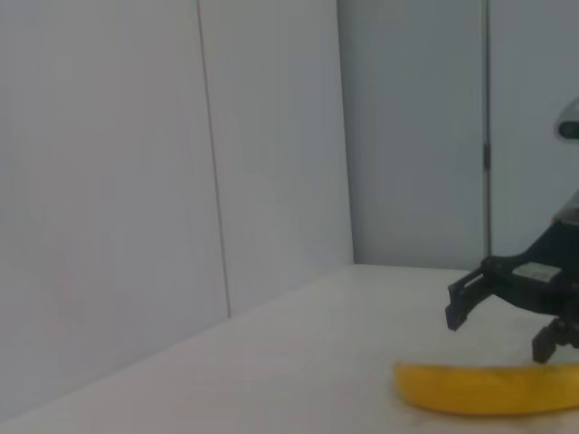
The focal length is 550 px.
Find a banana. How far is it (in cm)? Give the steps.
Location: (485, 389)
Opposite edges: (485, 367), (485, 416)
Apparent size = 416 - 367 = 49 px
True size ≈ 3.7 cm
Distance = focal length · true size / apparent size = 550 · 3.7 / 49 = 41.5 cm
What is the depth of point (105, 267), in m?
0.581
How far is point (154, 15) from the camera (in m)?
0.630
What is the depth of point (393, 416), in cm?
45.1
